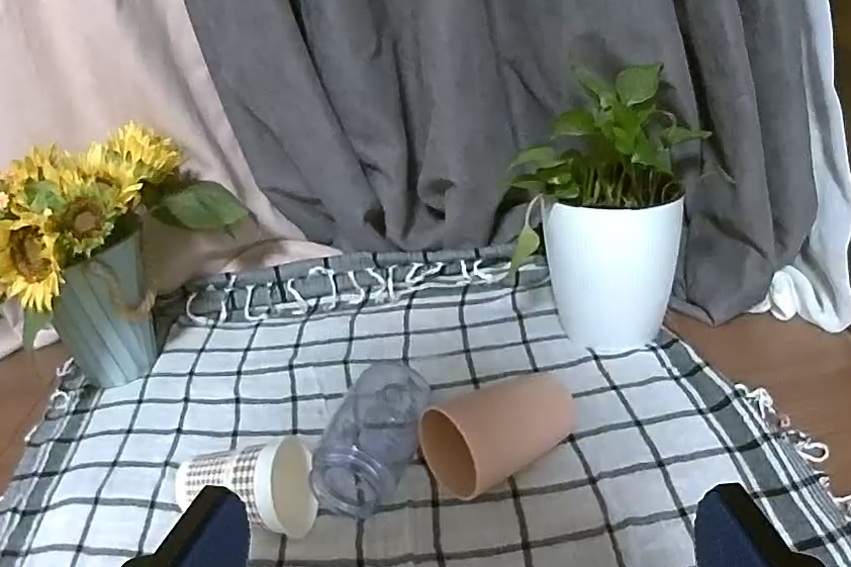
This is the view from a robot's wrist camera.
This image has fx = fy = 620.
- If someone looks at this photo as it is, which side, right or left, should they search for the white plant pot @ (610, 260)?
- right
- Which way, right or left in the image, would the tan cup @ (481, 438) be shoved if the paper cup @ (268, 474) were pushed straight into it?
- right
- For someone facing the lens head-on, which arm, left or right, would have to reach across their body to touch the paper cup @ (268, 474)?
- left
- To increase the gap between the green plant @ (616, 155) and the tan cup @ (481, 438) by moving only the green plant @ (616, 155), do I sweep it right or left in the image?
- right
